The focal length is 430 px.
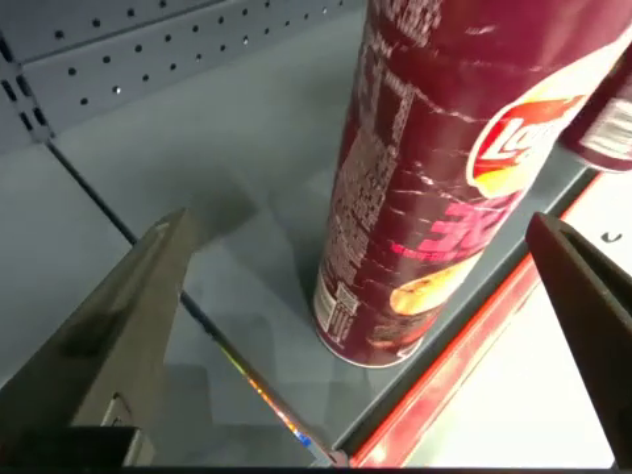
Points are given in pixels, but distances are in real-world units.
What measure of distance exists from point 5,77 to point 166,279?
0.27 metres

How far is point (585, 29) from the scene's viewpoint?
8.6 centimetres

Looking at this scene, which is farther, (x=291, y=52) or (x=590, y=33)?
(x=291, y=52)

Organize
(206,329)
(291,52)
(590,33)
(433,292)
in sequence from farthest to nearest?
(291,52) > (206,329) > (433,292) > (590,33)

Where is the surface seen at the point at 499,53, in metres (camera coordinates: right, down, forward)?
(0.039, -0.039, 0.090)

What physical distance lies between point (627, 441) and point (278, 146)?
0.29 meters

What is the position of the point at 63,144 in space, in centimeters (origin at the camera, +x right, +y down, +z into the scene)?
(-18.7, -6.9, 32.7)

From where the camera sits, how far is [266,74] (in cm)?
41.6

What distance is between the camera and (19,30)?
0.27 m

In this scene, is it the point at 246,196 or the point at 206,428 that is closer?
the point at 206,428

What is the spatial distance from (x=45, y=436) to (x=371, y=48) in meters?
0.11

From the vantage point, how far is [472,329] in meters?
0.26

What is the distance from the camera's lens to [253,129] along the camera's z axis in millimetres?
353

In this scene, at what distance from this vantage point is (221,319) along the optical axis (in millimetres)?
241

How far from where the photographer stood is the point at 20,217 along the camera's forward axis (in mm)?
286

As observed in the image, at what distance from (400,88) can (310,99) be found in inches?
11.44

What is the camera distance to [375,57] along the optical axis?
0.380 ft

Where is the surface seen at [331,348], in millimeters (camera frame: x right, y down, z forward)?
(8, 60, 233)

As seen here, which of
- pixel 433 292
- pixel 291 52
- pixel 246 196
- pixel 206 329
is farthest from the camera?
pixel 291 52

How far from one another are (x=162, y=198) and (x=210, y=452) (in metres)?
0.17

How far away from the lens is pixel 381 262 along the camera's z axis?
6.21 inches

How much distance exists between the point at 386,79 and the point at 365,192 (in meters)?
0.04
